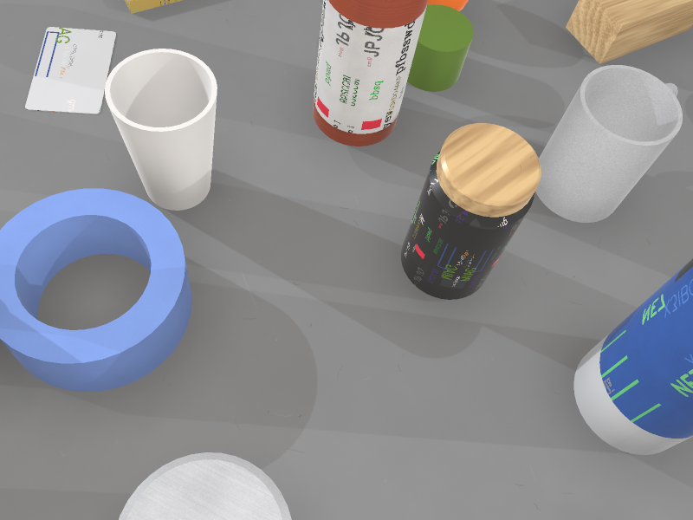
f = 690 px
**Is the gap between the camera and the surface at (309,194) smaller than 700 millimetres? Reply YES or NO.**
YES

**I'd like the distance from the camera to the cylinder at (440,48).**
530 millimetres.

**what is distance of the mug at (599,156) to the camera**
Roughly 458 millimetres.

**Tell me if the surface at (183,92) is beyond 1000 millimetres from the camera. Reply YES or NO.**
NO

